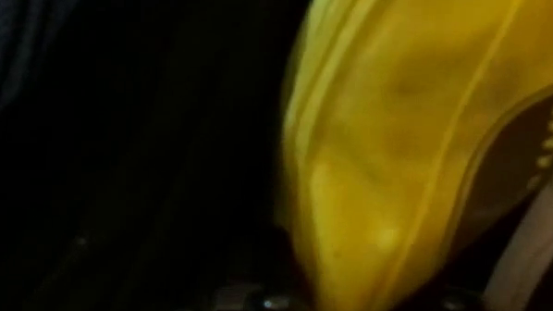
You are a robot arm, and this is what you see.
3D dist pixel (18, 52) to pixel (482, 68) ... 10.4 centimeters
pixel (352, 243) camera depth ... 13.2 centimeters
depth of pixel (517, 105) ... 12.5 centimeters
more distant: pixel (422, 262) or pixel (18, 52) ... Pixel (18, 52)
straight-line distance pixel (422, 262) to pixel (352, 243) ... 1.3 centimeters
